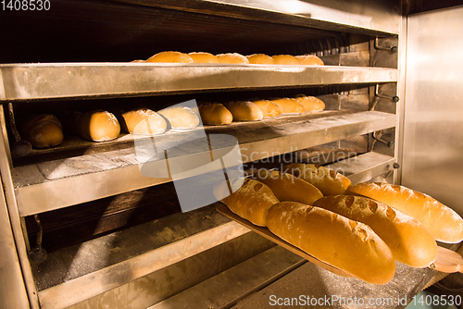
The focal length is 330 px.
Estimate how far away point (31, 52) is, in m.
1.084
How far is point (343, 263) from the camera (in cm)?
67.5
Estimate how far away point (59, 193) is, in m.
0.640
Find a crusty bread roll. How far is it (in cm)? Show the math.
Position in the image: (333, 240)
Endpoints: (269, 209), (394, 269)
Apparent size = √((394 - 269)² + (269 - 209)²) = 139 px
True size ≈ 29.6 cm
Distance from the camera = focal length · true size / apparent size = 330 · 29.6 / 139 = 70.3 cm
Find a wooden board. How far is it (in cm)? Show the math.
Position in the image: (279, 241)
Endpoints: (216, 207), (353, 276)
Apparent size = √((353 - 216)² + (276 - 207)²) = 153 px
True size ≈ 39.1 cm
Distance from the camera = focal length · true size / apparent size = 330 · 39.1 / 153 = 84.3 cm
